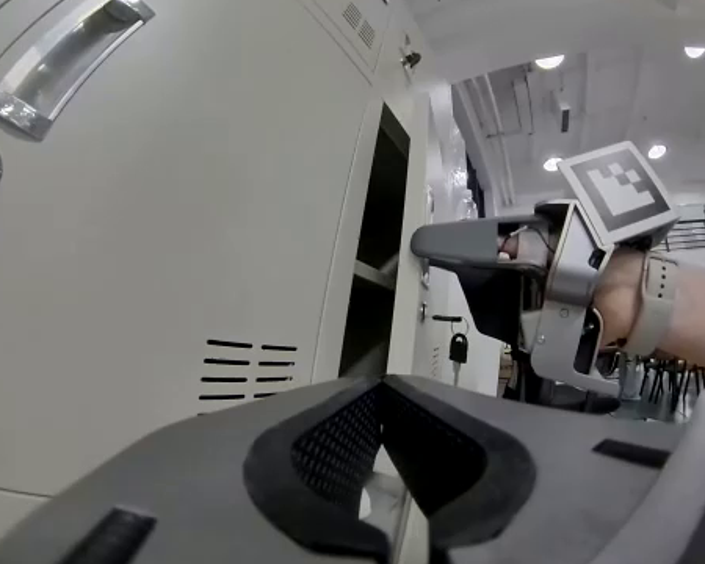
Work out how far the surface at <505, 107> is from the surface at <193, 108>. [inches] The direct distance between the surface at <505, 107> and the surface at <193, 108> works out to 217.4 in.
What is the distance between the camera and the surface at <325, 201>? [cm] From where the picture was taken, the surface at <325, 201> is about 19.8 cm away.
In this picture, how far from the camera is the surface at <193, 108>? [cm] Looking through the camera, the surface at <193, 108> is about 10.9 cm away.
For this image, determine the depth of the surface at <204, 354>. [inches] Measured from the camera, the surface at <204, 354> is 5.0 in away.
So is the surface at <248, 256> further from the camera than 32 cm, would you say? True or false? False.
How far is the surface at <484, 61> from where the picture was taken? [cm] The depth of the surface at <484, 61> is 94.1 cm.
